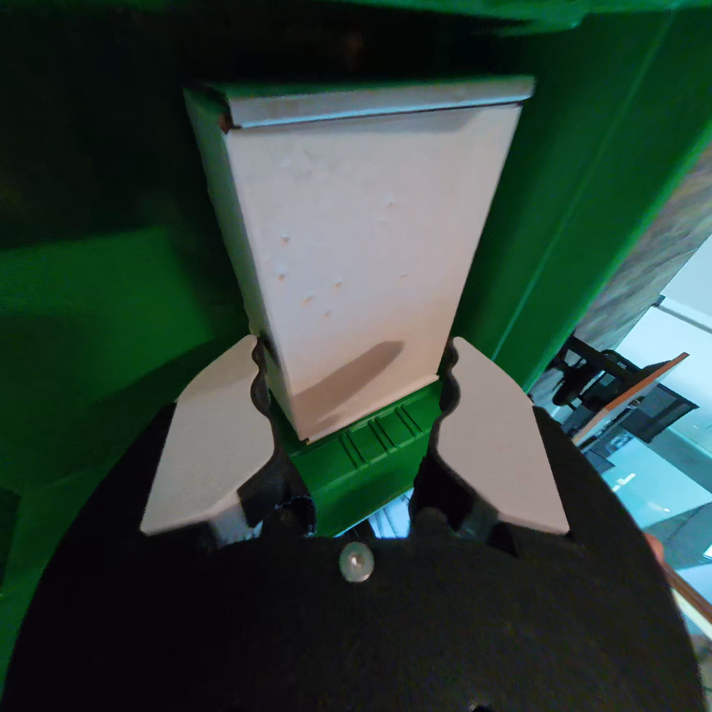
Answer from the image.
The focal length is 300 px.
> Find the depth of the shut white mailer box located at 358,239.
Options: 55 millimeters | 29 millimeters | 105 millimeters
105 millimeters
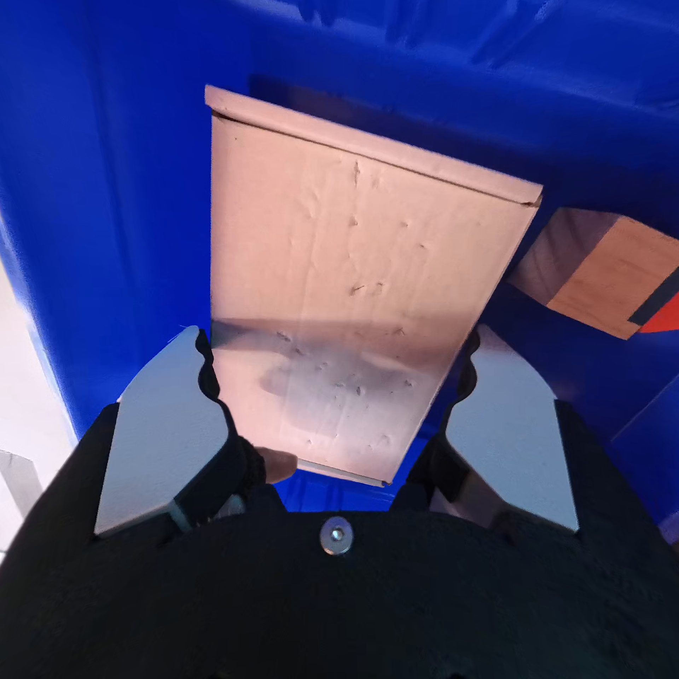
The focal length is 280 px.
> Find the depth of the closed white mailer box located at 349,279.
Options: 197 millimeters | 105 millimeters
105 millimeters
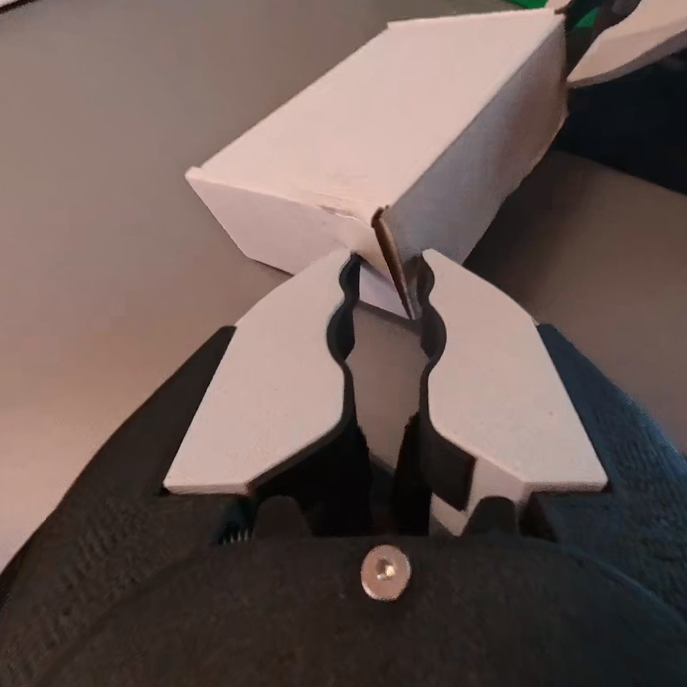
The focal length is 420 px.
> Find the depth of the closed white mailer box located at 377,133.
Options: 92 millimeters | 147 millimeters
147 millimeters
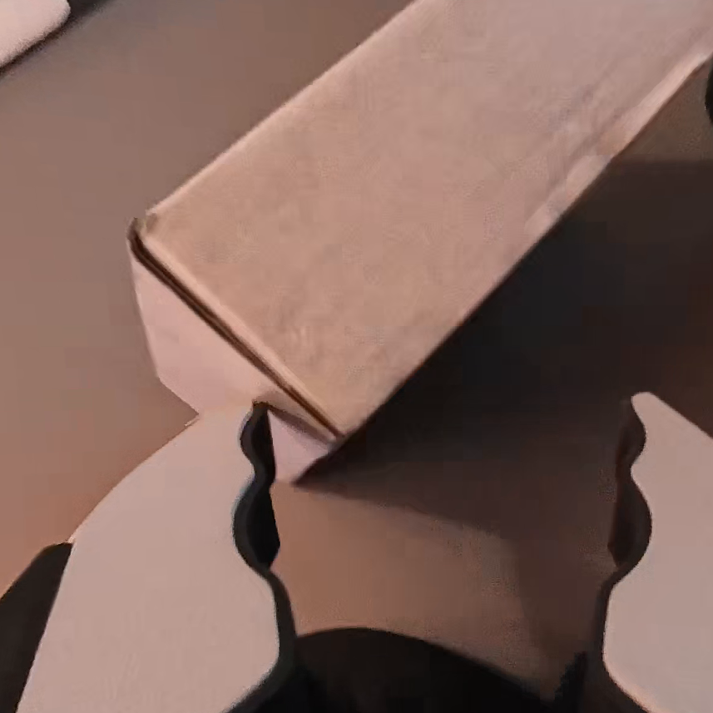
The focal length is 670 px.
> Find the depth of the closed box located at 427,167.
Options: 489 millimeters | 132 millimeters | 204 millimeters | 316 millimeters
132 millimeters
